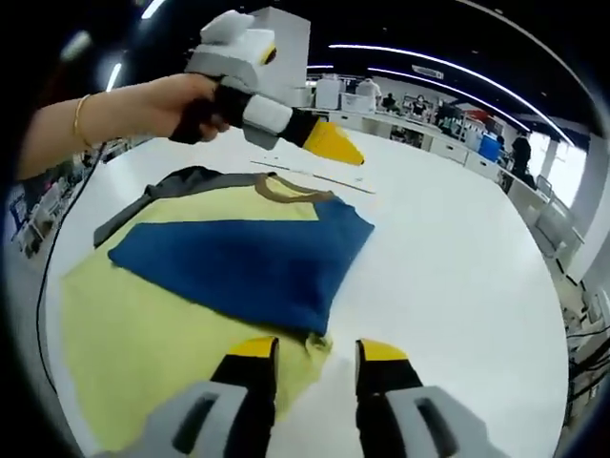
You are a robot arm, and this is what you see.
Quick check: how far is the grey sleeve at (162, 192) from the garment at (162, 324)? -> Approximately 0.279 meters.
Quick check: how far is pixel (305, 402) from the long white strip at (315, 176)? -> Approximately 0.343 meters.
Quick check: how far is pixel (461, 125) from the white table at (457, 277)? -> Approximately 5.563 meters.
Quick check: how far is the blue panel at (248, 261) from the brown collar at (285, 186)? -> Approximately 0.167 meters.
Quick check: how far is pixel (426, 217) from pixel (450, 173)? -> Approximately 0.388 meters.
Quick check: how far is pixel (249, 201) from pixel (196, 212)? -> Approximately 0.081 meters.
Is the garment at (162, 324) nearer the camera than pixel (450, 173) is? -> Yes.
How far from the camera would you say the grey sleeve at (162, 192) is? -> Approximately 0.289 meters.
